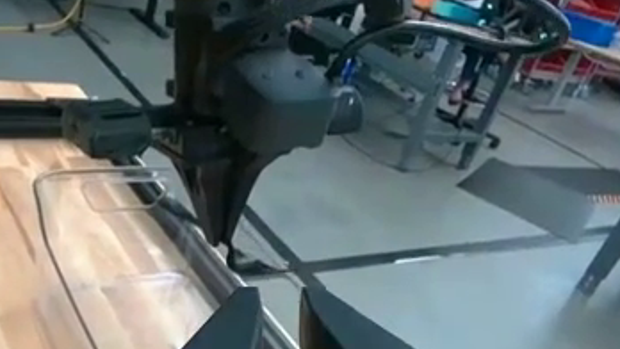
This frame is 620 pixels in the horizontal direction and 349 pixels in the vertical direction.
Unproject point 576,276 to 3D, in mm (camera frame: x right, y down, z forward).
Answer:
(1242, 488, 2857)

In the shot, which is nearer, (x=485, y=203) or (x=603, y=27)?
(x=485, y=203)

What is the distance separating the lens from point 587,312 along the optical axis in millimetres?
2569

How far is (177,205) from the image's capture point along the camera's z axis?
60.5 cm

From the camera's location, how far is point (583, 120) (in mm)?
5789

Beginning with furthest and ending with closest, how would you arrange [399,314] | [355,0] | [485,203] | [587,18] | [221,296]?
[587,18], [485,203], [399,314], [221,296], [355,0]

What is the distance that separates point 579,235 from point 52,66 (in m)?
3.125

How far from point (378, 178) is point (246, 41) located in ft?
9.675

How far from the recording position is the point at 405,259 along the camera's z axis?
8.239ft

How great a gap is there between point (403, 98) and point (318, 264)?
197.0 centimetres

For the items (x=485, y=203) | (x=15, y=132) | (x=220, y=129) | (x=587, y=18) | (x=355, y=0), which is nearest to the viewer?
(x=355, y=0)

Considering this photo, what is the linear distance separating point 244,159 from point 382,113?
11.989 ft

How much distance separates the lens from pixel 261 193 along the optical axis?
2.656m

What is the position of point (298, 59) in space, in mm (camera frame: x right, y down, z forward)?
(-7, -60, 313)

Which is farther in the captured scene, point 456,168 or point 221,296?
point 456,168

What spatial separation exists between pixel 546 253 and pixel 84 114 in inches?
118.20

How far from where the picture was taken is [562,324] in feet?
7.913

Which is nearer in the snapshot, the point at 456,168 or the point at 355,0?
the point at 355,0

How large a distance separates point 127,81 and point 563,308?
8.550 feet

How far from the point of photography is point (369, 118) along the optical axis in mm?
3938

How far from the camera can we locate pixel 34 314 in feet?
1.377

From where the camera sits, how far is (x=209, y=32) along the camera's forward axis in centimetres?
30.8

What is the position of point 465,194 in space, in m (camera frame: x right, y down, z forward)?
(0.864, 0.121, 3.390)
